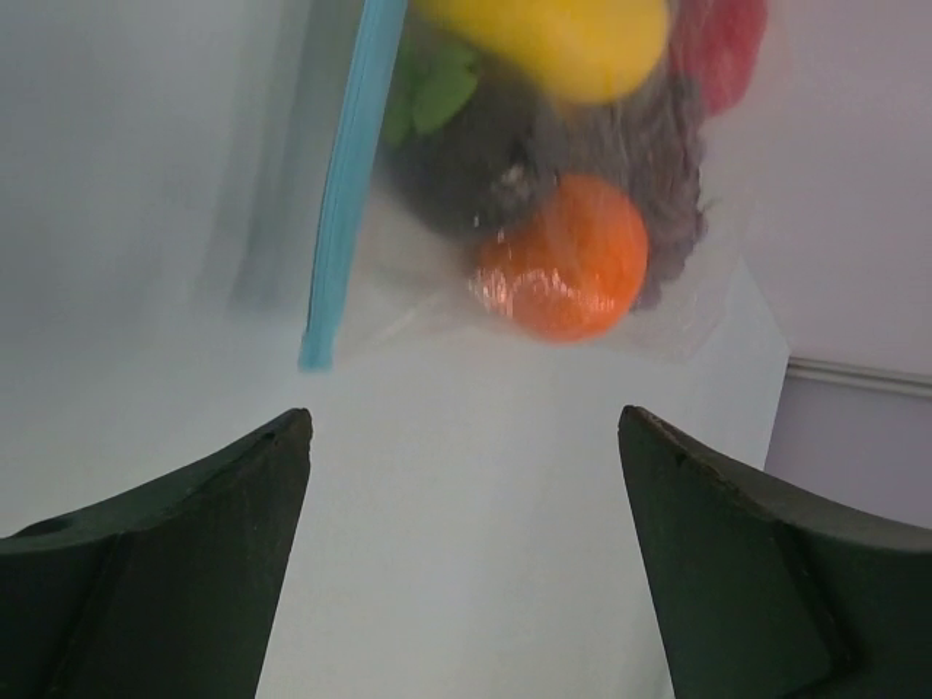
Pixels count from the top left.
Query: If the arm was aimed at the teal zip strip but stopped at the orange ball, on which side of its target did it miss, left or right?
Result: right
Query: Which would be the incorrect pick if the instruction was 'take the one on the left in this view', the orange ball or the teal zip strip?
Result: the orange ball
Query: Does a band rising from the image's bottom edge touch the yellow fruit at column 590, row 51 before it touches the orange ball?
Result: no
